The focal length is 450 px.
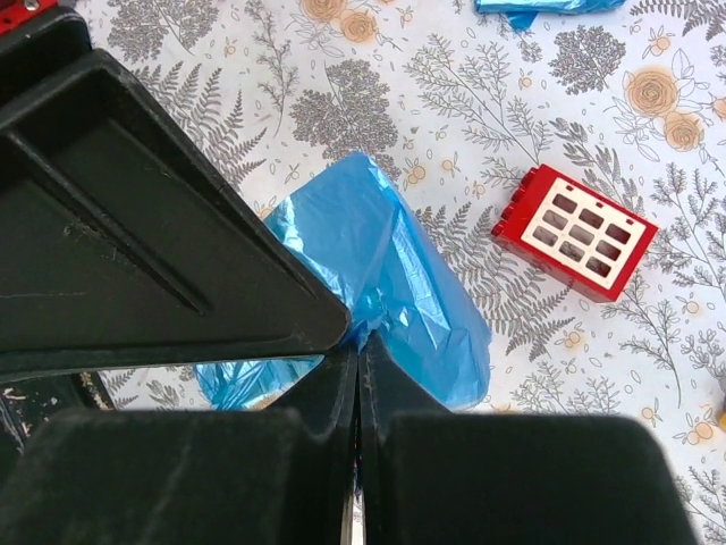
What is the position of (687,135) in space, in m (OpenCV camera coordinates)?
(0.263, -0.115, 0.356)

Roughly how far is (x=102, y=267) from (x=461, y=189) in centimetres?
31.6

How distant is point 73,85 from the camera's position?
8.3 centimetres

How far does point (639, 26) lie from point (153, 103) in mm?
426

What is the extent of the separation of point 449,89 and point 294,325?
0.33 m

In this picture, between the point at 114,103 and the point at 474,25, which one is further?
the point at 474,25

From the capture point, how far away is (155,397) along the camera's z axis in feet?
1.23

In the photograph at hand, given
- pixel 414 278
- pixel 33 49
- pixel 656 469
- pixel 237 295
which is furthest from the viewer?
pixel 414 278

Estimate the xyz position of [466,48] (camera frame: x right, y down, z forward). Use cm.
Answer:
(8.8, -19.6, 37.8)

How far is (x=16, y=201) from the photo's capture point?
8.7cm

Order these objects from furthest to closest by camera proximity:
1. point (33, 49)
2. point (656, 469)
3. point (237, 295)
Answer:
point (237, 295), point (33, 49), point (656, 469)

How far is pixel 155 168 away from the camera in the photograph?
0.10 meters

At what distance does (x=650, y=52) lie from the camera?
1.196ft

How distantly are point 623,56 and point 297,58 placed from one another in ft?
0.90

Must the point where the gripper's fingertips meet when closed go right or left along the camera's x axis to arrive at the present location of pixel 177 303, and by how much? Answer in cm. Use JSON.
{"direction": "left", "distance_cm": 3.9}

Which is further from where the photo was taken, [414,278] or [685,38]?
[685,38]

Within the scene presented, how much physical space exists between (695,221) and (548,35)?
194 mm

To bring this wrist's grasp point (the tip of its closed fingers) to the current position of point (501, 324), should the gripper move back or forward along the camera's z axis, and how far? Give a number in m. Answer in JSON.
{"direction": "forward", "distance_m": 0.208}

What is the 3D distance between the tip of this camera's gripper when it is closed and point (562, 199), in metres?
0.25

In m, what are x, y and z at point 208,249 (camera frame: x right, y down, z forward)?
(-0.035, -0.006, 0.101)

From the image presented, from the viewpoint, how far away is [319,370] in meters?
0.10

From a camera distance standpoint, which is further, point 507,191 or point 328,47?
point 328,47

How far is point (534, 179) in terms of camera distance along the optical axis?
0.33 meters

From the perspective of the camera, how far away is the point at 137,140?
98 millimetres

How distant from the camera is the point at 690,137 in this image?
356 millimetres

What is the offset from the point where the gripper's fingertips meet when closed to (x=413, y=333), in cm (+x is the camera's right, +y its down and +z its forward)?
(1.8, 0.0, 0.1)

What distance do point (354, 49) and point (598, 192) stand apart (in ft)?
0.78
